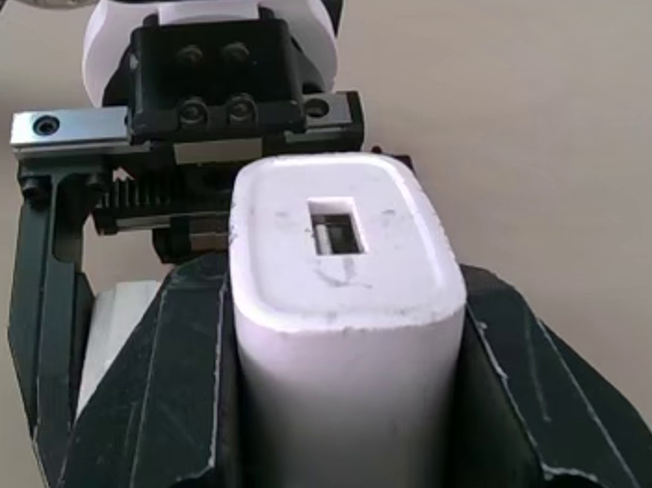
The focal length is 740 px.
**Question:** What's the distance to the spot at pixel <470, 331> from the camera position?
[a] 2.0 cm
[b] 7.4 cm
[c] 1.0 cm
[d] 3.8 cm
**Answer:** b

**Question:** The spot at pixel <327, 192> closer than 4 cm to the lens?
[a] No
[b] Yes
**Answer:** a

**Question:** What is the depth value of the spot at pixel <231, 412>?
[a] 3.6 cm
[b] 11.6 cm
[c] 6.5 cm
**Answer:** c

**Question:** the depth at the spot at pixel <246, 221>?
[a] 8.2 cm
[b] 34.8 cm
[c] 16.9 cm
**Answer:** a

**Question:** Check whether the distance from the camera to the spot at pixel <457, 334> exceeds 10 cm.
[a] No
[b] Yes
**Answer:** a

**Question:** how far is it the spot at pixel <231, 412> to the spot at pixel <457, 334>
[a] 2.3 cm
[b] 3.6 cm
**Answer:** a

